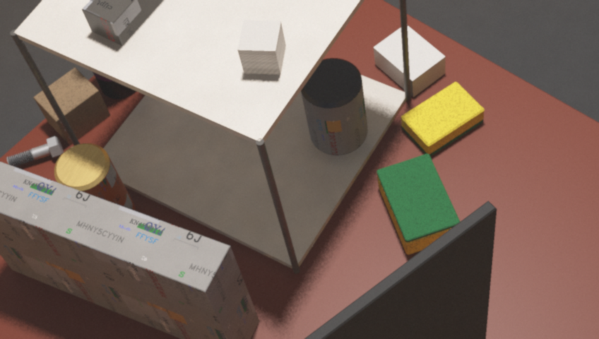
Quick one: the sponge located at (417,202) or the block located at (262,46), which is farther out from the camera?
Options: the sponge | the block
the sponge

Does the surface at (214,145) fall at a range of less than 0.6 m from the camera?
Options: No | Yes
No

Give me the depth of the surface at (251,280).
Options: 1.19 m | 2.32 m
1.19 m

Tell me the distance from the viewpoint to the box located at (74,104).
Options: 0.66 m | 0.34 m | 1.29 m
1.29 m

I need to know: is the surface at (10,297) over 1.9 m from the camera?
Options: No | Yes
No

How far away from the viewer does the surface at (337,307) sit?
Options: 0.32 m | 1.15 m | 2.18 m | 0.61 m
1.15 m

